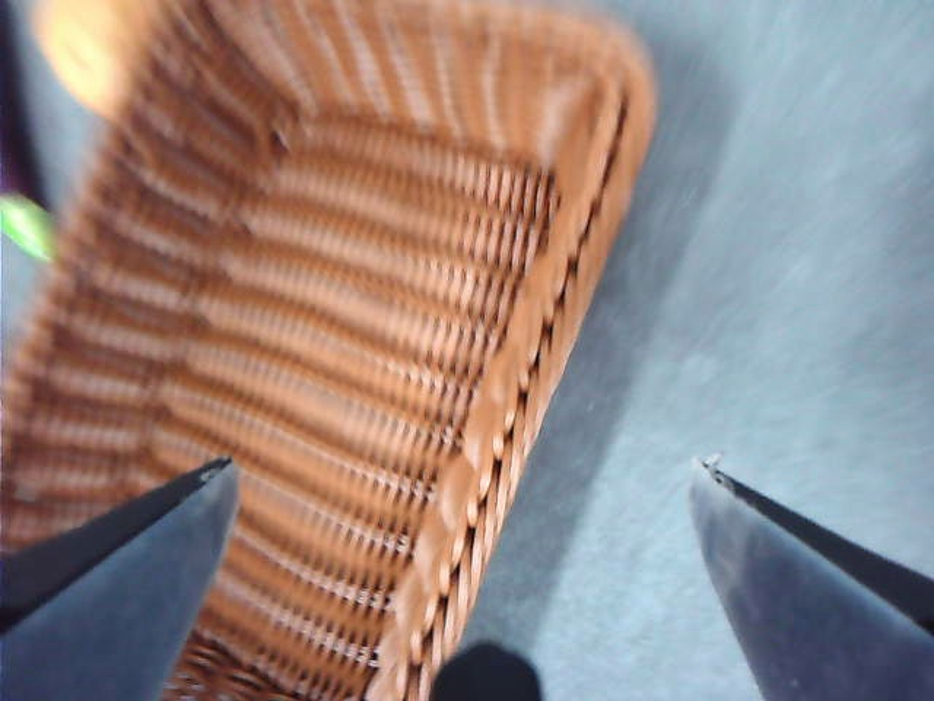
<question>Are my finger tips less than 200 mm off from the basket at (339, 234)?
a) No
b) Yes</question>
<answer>b) Yes</answer>
